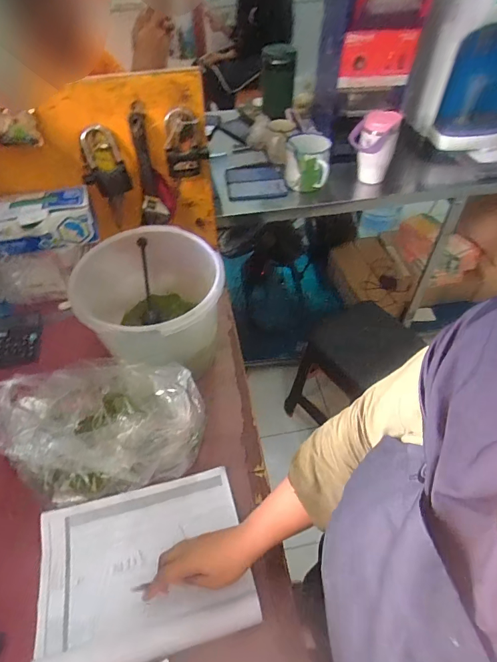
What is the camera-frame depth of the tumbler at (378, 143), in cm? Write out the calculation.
Edges: (380, 110), (361, 183)
Physical span across the view ≈ 21.2 cm
Apparent span = √((380 − 361)² + (183 − 110)²) = 75 px
Focal length ≈ 400 px
Distance from the camera = focal length × physical span ÷ apparent span = 400 × 21.2 ÷ 75 = 113.1 cm
